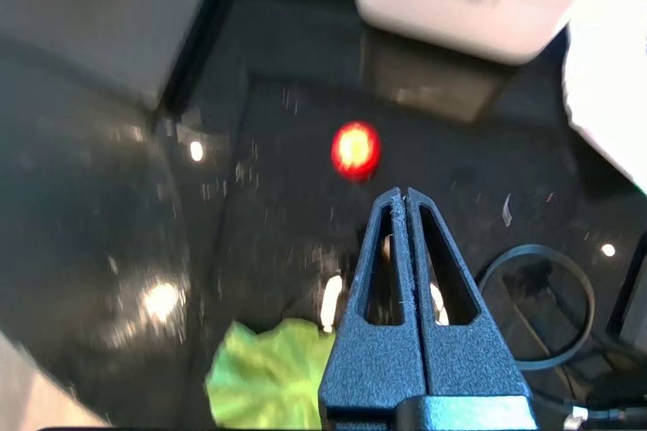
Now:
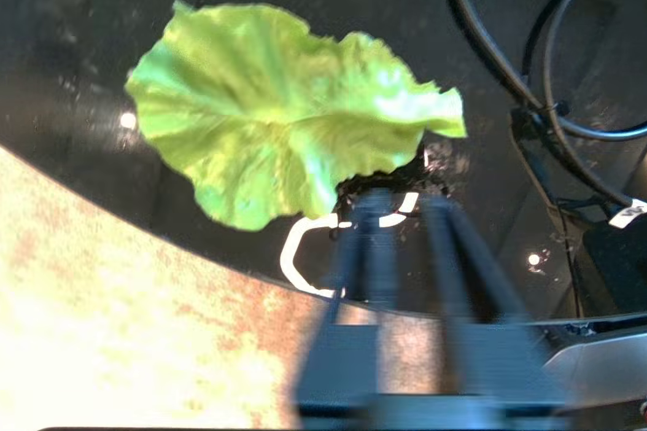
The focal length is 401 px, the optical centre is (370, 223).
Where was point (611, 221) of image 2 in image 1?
[562, 425]
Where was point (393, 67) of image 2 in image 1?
hidden
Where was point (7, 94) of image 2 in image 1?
[118, 394]
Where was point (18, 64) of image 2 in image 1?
[127, 374]
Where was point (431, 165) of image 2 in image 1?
hidden
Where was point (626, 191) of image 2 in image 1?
[567, 398]
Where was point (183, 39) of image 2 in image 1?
[235, 347]
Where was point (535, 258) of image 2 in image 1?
out of view
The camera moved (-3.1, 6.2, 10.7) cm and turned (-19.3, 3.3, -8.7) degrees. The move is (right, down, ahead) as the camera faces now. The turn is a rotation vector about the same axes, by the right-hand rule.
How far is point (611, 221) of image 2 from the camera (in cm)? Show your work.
Match in image 1: (562, 425)
Lens distortion: small
Without the rotation = (562, 425) rotated by (19.3, -3.3, 8.7) degrees = (497, 294)
Shift in x = 497 - 611 = -114 px
Pixels from centre = 497 - 370 = 127 px
Depth = (focal length * move right - pixels from centre * move ahead) / shift = (401 * (-3.1) - 127 * 10.7) / (-114) = (-1243.1 - 1358.9) / (-114) = -2602 / (-114) = 22.8 cm
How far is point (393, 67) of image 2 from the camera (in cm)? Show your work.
Match in image 1: hidden, so can't triangulate
Depth: about 20.0 cm
